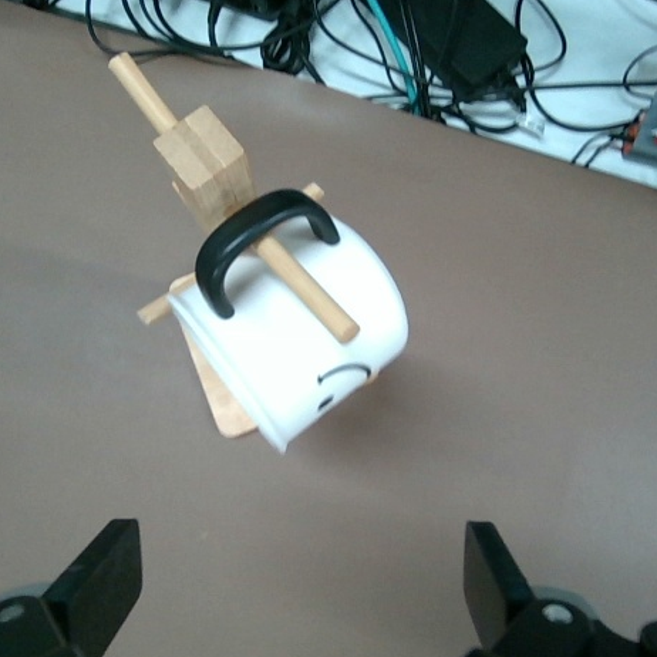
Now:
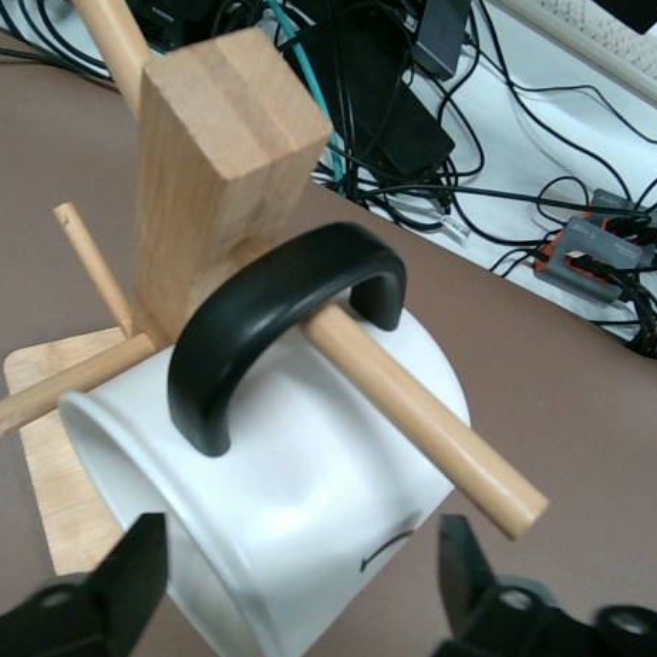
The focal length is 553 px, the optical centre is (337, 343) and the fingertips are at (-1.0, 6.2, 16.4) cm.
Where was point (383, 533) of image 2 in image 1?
[333, 363]
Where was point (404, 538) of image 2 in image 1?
[356, 370]
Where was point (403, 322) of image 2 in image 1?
[342, 237]
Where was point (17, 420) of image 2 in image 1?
[155, 315]
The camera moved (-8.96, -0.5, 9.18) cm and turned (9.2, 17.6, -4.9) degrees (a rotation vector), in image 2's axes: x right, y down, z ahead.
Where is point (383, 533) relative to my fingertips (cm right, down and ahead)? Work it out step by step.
Same point in image 1: (333, 363)
Lens distortion: small
With the camera's turn undone = (333, 363) rotated by (-9.2, -17.6, 4.9) degrees = (149, 449)
Shift in x = 149 - 383 = -234 px
Pixels from centre = 149 - 337 = -188 px
Depth = (focal length * move right - pixels from centre * move ahead) / shift = (553 * (-8.96) - (-188) * 9.18) / (-234) = (-4954.88 - (-1725.84)) / (-234) = -3229.04 / (-234) = 13.8 cm
Right of the camera = (x - centre x) * depth / focal length = (383 - 337) * 13.8 / 553 = 1.1 cm
Down from the camera = (y - centre y) * depth / focal length = (533 - 343) * 13.8 / 553 = 4.7 cm
Offset = (right, down, depth) - fingertips = (1.1, 4.7, 13.8) - (-1.0, 6.2, 16.4) = (2.1, -1.5, -2.6) cm
Would closing now pinch that exact spot? maybe
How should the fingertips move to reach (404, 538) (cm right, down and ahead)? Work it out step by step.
Same point in image 1: (356, 370)
Lens distortion: small
With the camera's turn undone = (356, 370) rotated by (-9.2, -17.6, 4.9) degrees = (174, 458)
Shift in x = 174 - 404 = -230 px
Pixels from centre = 174 - 337 = -163 px
Depth = (focal length * move right - pixels from centre * move ahead) / shift = (553 * (-8.96) - (-163) * 9.18) / (-230) = (-4954.88 - (-1496.34)) / (-230) = -3458.54 / (-230) = 15.0 cm
Right of the camera = (x - centre x) * depth / focal length = (404 - 337) * 15.0 / 553 = 1.8 cm
Down from the camera = (y - centre y) * depth / focal length = (538 - 343) * 15.0 / 553 = 5.3 cm
Offset = (right, down, depth) - fingertips = (1.8, 5.3, 15.0) - (-1.0, 6.2, 16.4) = (2.8, -0.9, -1.4) cm
Would closing now pinch that exact spot? maybe
